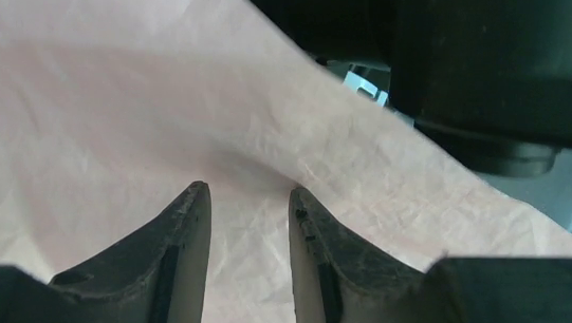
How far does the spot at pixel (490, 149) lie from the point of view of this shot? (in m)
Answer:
Roughly 0.126 m from the viewpoint.
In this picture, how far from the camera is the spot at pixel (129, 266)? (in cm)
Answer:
I'd estimate 7.6 cm.
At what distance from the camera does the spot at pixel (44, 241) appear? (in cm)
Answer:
Approximately 17.7 cm.
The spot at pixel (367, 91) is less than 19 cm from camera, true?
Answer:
Nope.
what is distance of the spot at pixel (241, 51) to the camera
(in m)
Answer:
I'd estimate 0.137 m.
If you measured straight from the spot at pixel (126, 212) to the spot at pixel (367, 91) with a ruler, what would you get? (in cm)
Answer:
About 13.7 cm apart.
